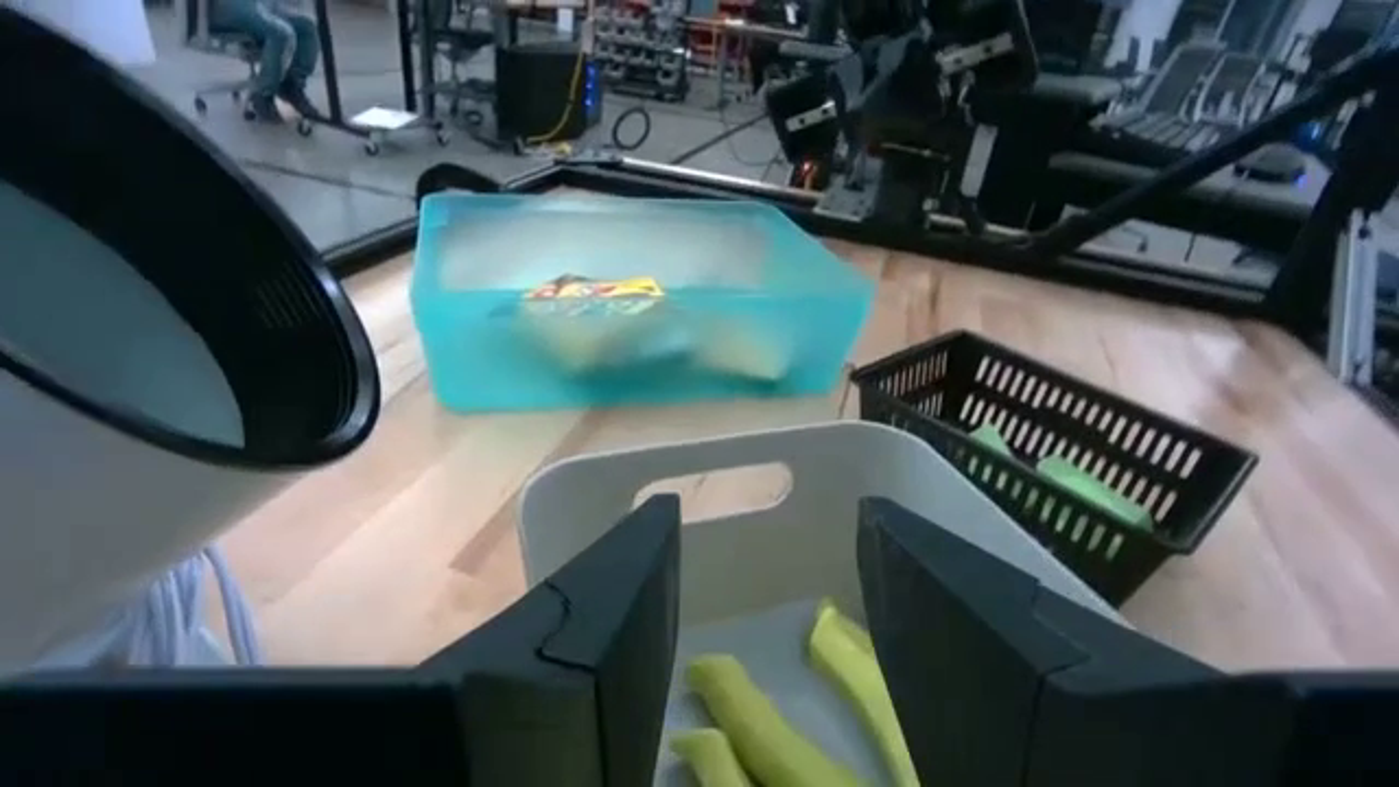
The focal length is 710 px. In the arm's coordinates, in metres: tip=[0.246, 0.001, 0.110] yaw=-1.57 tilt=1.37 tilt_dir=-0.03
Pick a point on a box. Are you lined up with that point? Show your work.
Box: pixel (746, 331)
Spot straight below the gripper: below the image
Error right in the image ~ 0.028 m
Error up in the image ~ 0.310 m
Image right, in the arm's axes = (cos(yaw), sin(yaw)) = (cos(-1.57), sin(-1.57)) = (0.001, -1.000)
Image up, in the arm's axes = (-sin(yaw), cos(yaw)) = (1.000, 0.001)
Move = error right * image right + error up * image up = 0.028 * (0.001, -1.000) + 0.310 * (1.000, 0.001) = (0.310, -0.028) m
Goal = tip + move = (0.246, 0.001) + (0.310, -0.028) = (0.556, -0.027) m
Distance to move = sqrt(0.310**2 + (-0.028)**2) = 0.311 m
Lined up (within 0.02 m)? 0.311 >= 0.02, so no
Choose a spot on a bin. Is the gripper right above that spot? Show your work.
Bin: pixel (958, 383)
Spot straight below the gripper: below the image
Error right in the image ~ 0.171 m
Error up in the image ~ 0.314 m
Image right, in the arm's axes = (cos(yaw), sin(yaw)) = (cos(-1.57), sin(-1.57)) = (0.001, -1.000)
Image up, in the arm's axes = (-sin(yaw), cos(yaw)) = (1.000, 0.001)
Move = error right * image right + error up * image up = 0.171 * (0.001, -1.000) + 0.314 * (1.000, 0.001) = (0.314, -0.171) m
Goal = tip + move = (0.246, 0.001) + (0.314, -0.171) = (0.560, -0.170) m
Distance to move = sqrt(0.314**2 + (-0.171)**2) = 0.358 m
Lined up (within 0.02 m)? 0.358 >= 0.02, so no
